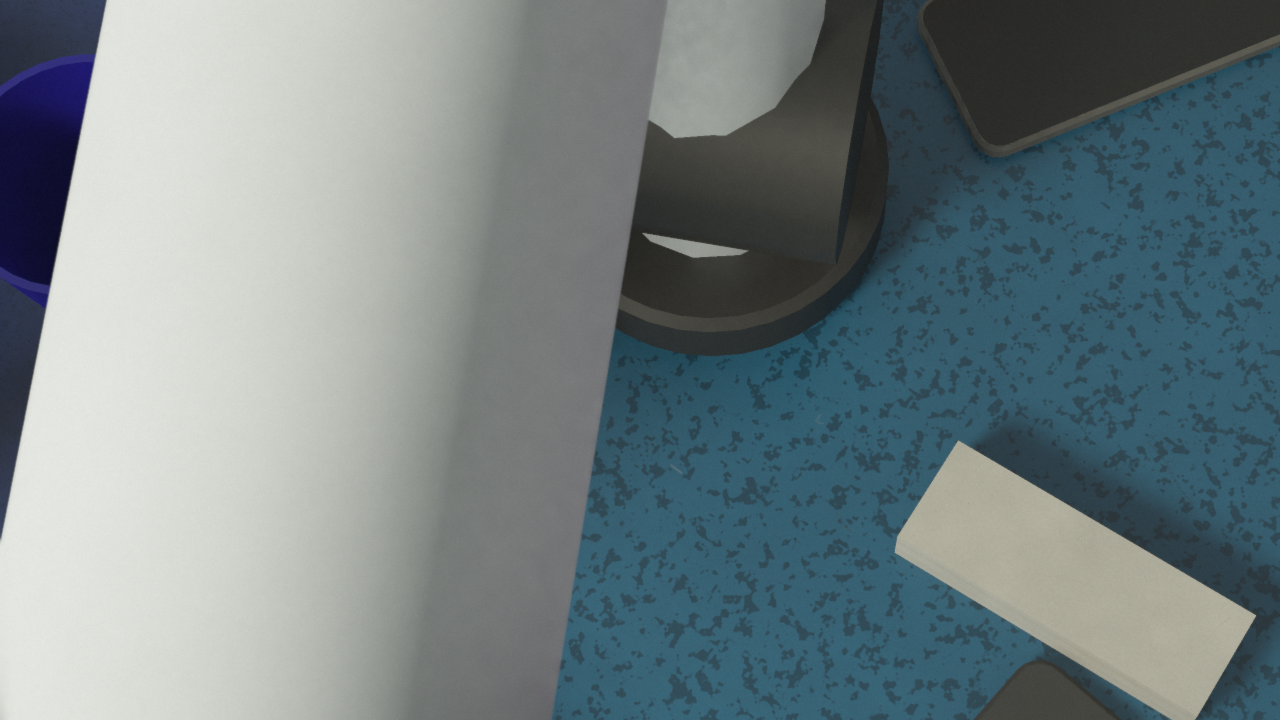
Q1. Is the spot at (893, 12) more remote from the camera than the spot at (449, 606)? (Y/N)
A1. Y

Q2. What distance is the block @ (1073, 584) from the camera at?
A2. 86.7 cm

Q3. At what distance from the camera does the spot at (77, 135) appear?
A3. 89.6 cm

Q4. If I'm looking through this camera, how far away is the spot at (887, 24)?
A4. 96.7 cm

Q5. Determine the distance from the block @ (1073, 584) to the spot at (810, 536).
A5. 9.8 cm

Q6. Depth of the spot at (691, 16) from the viewer?
A6. 75.5 cm

Q7. Need depth of the spot at (810, 536) from the camera.
A7. 90.1 cm

Q8. what is distance between the spot at (449, 606) and the spot at (691, 16)
A8. 47.1 cm

